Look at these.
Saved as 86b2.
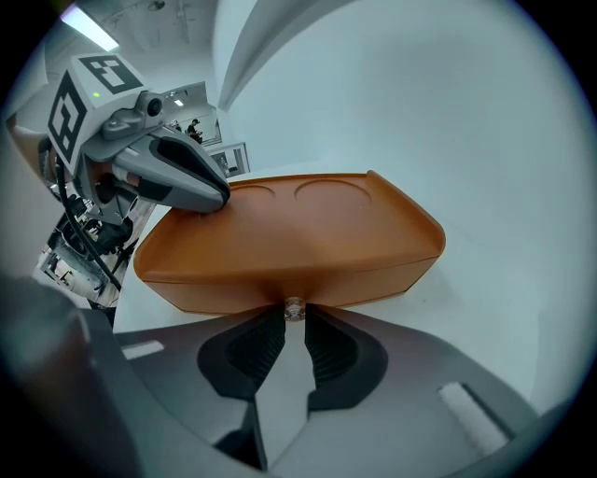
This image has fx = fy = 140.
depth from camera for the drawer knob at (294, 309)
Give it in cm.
About 10.0 centimeters.

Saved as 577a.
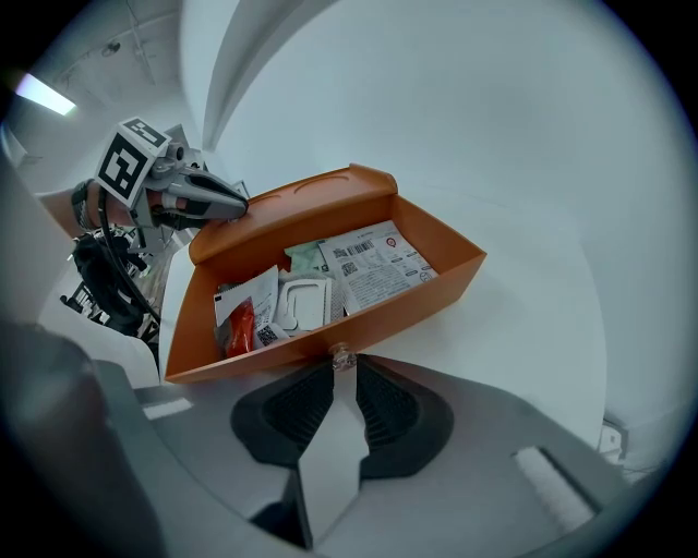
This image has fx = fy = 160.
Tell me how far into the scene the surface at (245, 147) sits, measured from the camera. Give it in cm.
About 98.6 centimeters.

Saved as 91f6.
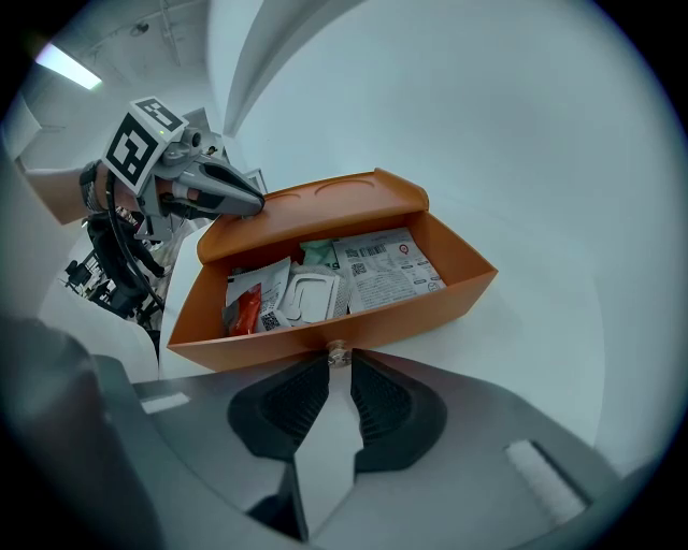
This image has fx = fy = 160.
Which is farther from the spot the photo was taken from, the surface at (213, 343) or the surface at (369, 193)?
The surface at (369, 193).

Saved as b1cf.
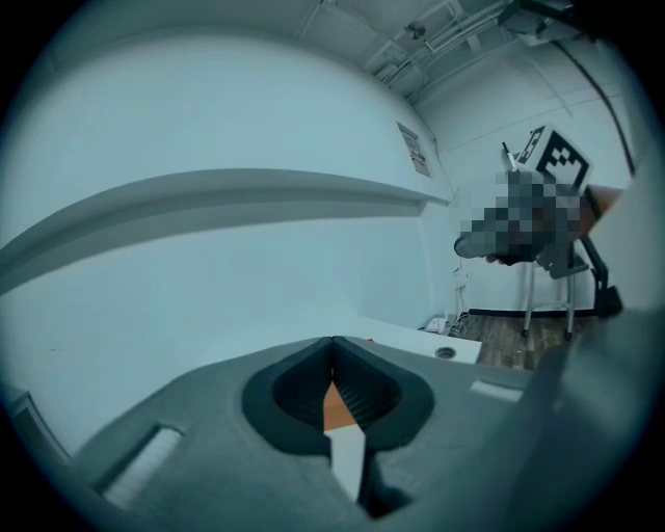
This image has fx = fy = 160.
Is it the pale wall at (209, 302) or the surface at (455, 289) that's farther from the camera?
The surface at (455, 289).

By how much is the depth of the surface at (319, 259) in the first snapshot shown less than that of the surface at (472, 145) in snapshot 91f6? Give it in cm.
13.7 centimeters.

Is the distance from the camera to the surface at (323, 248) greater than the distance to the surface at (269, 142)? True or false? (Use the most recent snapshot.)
True.

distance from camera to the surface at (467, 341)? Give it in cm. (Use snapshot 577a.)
About 12.7 centimeters.

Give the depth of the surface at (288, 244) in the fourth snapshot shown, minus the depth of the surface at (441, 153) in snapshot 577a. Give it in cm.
38.9 centimeters.

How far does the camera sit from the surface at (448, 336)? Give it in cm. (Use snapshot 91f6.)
About 14.6 centimeters.

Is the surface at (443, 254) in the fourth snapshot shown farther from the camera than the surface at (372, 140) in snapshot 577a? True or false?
True.

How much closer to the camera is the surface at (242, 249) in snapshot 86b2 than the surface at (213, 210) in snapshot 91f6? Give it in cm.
4.5 centimeters.

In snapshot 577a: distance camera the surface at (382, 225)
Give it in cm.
About 20.8 centimeters.

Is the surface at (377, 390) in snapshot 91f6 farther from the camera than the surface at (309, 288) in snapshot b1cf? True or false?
False.

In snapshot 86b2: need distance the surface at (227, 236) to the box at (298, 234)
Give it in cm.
About 5.9 centimeters.

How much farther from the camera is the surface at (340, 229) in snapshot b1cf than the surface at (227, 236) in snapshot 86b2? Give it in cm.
72.6 centimeters.

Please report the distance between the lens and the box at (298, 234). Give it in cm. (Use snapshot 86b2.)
About 10.8 centimeters.

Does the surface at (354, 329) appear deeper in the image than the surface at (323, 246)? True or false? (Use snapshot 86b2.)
False.

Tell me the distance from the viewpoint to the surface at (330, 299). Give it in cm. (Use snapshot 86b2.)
About 11.4 centimeters.

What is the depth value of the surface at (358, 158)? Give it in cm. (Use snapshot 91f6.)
About 51.6 centimeters.

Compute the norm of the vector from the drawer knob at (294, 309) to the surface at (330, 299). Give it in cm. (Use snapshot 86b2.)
About 3.4 centimeters.

